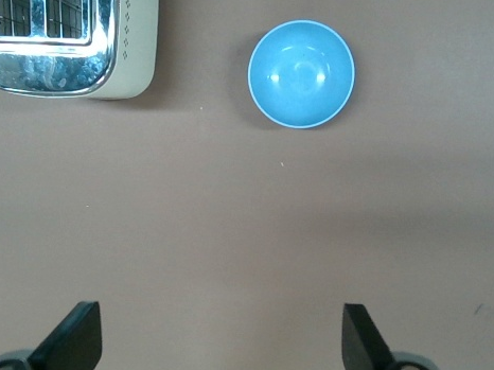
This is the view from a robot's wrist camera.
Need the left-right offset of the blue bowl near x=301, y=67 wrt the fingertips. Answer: 83 mm right
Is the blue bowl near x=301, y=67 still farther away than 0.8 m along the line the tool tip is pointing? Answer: nope
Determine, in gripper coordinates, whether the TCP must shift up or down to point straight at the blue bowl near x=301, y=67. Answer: up
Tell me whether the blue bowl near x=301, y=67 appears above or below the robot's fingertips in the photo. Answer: above
